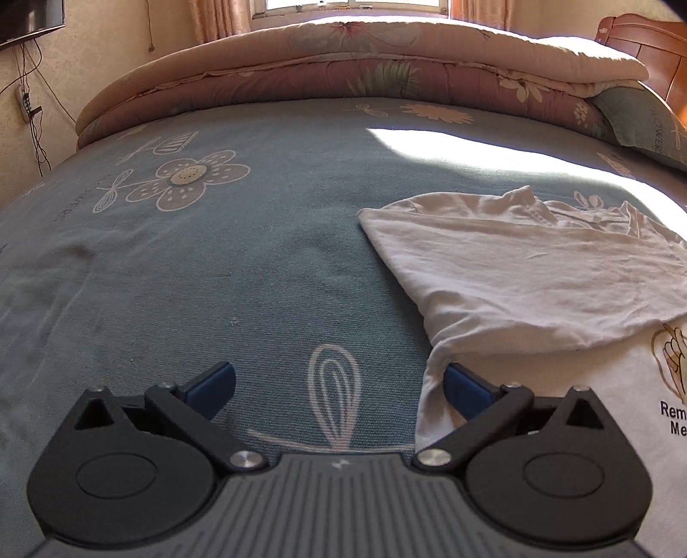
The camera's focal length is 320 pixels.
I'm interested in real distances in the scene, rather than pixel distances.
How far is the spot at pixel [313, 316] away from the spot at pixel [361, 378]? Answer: Roughly 50 mm
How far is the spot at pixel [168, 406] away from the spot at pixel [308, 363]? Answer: Roughly 96 mm
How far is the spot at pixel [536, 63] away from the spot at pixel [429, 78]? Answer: Roughly 305 mm
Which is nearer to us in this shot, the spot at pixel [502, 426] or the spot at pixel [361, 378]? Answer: The spot at pixel [502, 426]
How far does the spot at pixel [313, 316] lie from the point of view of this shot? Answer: Roughly 189 mm
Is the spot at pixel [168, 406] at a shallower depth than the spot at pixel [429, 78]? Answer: Yes
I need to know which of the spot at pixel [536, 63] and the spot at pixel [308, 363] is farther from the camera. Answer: The spot at pixel [536, 63]
